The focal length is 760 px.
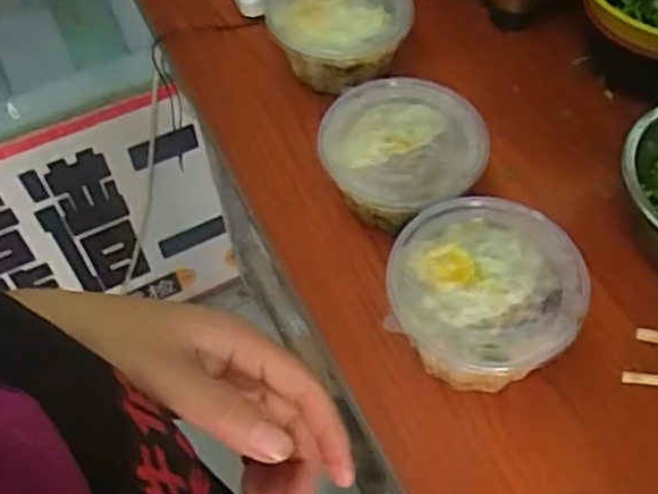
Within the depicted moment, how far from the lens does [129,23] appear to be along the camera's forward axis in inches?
45.86

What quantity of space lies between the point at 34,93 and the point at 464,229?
2.702 ft

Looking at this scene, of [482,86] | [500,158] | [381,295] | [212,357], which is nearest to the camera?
[212,357]

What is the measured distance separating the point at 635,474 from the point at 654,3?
0.45 m

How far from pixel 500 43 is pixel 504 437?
17.78 inches

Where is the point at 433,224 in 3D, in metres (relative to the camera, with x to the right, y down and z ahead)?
(0.082, -0.018, 0.584)

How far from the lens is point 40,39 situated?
116.1cm

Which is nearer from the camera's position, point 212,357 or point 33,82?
point 212,357

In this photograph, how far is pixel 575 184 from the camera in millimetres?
692

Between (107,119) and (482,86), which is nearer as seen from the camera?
(482,86)

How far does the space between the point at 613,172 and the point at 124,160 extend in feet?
2.69

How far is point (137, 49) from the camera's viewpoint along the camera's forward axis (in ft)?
3.83

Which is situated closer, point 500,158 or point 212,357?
point 212,357

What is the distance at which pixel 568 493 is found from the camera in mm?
553

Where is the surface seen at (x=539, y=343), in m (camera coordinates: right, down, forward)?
(0.145, 0.066, 0.517)

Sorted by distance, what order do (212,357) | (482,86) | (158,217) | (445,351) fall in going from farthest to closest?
(158,217) → (482,86) → (445,351) → (212,357)

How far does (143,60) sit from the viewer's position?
1.16m

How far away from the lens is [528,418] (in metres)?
0.58

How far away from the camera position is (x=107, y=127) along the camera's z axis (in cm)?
117.3

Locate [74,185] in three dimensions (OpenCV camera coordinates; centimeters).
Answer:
(-40.5, -9.9, 124.0)

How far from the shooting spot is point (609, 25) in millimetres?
697

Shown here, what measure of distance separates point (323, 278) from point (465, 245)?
14.3 centimetres

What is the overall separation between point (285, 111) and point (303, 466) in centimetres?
50.7
